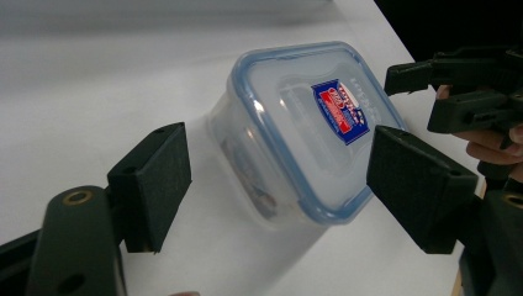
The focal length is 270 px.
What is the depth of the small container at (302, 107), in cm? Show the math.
Physical span ~ 9.2 cm
Opposite edges: (262, 49), (356, 213)
Span in the image = sqrt((356 - 262)**2 + (213 - 49)**2) = 189 px
Depth = focal length * physical span / span in the image = 270 * 9.2 / 189 = 13.1 cm
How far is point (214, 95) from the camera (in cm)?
17.4
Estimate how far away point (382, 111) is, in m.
0.180
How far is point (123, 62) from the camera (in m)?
0.148
